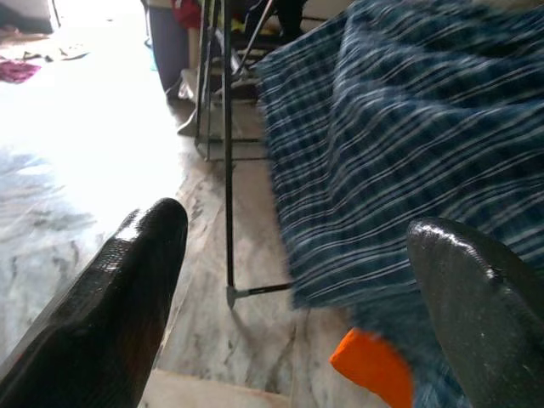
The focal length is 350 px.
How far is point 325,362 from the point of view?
2.687ft

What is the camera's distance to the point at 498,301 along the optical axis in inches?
2.48

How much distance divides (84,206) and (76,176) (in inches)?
6.42

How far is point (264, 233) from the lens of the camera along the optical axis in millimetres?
1104

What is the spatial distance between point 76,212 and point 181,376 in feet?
1.999

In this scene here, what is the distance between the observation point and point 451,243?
8.1 centimetres

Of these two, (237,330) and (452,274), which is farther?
(237,330)

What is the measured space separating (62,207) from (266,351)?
2.479ft

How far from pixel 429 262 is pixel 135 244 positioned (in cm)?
7.3

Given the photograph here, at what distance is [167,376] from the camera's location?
74.0 cm

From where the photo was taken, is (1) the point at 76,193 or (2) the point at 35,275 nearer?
(2) the point at 35,275

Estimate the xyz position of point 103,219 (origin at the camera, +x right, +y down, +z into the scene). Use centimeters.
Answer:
(-52.1, 5.1, 103.5)

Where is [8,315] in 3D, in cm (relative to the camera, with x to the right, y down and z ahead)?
(-61.0, 26.0, 77.9)

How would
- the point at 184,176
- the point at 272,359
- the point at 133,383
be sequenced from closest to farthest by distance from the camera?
the point at 133,383, the point at 272,359, the point at 184,176

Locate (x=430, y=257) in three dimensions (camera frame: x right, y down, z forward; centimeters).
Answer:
(4.1, 1.5, 9.0)

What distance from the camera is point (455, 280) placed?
0.078 meters

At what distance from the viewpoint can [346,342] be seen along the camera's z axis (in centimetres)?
64.8

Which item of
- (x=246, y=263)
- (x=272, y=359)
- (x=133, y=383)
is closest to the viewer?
(x=133, y=383)

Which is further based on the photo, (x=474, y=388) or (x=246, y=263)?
(x=246, y=263)

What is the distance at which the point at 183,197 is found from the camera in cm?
116.9

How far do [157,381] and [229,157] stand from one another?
1.676 ft

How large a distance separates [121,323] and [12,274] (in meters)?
1.030

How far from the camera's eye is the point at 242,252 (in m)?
1.032
